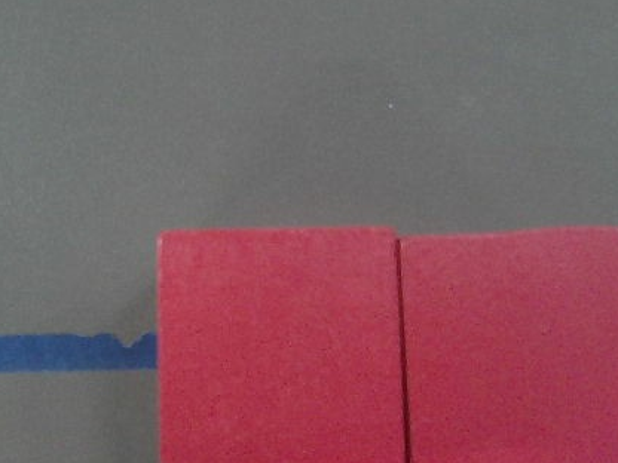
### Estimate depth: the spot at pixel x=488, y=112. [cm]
about 20.1cm

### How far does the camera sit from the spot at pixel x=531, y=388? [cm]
about 14.1cm

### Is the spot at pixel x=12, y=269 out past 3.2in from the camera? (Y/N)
Y

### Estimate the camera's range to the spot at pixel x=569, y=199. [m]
about 0.199m

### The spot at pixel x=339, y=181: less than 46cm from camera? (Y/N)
Y

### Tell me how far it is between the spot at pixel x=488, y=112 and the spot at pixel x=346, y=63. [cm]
about 4.3cm

